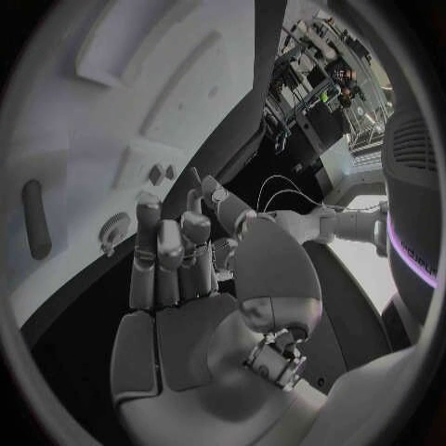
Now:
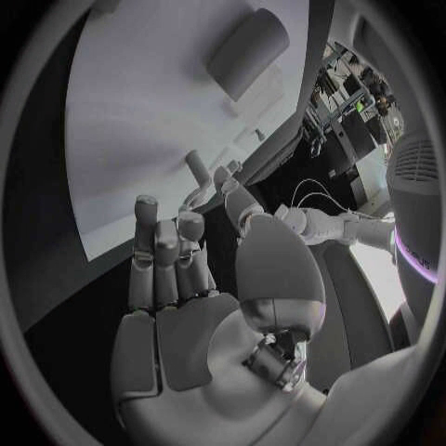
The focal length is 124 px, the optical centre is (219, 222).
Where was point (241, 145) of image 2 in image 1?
[163, 142]
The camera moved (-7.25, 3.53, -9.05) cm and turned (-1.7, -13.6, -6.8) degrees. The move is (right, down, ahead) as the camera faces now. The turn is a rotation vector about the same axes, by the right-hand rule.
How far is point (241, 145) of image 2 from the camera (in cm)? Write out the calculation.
Same point in image 1: (163, 142)
Lens distortion: too large to triangulate
Depth by eye: about 23.9 cm
